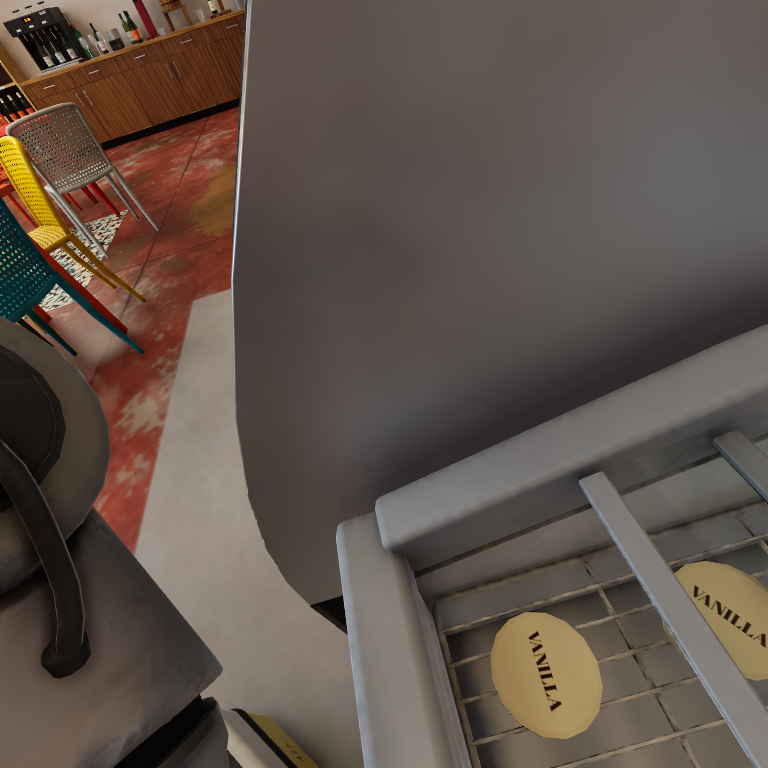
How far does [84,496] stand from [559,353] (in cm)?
32.5

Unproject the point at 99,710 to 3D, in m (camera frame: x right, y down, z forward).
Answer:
(-0.077, 0.089, 0.109)

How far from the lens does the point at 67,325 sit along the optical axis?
7.621 ft

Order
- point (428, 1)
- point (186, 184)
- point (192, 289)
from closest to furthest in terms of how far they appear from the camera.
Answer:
point (428, 1), point (192, 289), point (186, 184)

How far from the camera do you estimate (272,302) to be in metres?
0.249

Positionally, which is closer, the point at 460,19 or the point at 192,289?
the point at 460,19

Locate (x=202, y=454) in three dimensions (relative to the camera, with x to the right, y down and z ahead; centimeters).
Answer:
(-64.2, 24.9, 142.5)

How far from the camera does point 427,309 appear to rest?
277mm

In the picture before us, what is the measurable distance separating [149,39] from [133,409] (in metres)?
5.813

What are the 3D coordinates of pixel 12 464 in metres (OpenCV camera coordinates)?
(-0.096, 0.021, 0.104)

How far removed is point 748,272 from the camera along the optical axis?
0.315 m

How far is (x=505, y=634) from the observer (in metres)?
0.362

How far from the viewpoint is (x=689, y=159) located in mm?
239

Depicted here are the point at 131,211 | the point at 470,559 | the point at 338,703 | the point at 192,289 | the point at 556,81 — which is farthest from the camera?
the point at 131,211

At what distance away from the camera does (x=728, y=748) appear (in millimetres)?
459

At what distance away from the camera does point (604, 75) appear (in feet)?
0.654

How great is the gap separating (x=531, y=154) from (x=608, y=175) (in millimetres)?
54

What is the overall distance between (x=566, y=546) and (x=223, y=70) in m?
6.831

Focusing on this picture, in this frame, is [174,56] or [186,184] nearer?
[186,184]

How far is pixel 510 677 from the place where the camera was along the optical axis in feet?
1.118

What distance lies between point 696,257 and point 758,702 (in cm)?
27.3

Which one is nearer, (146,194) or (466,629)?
(466,629)

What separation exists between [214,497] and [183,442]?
314mm
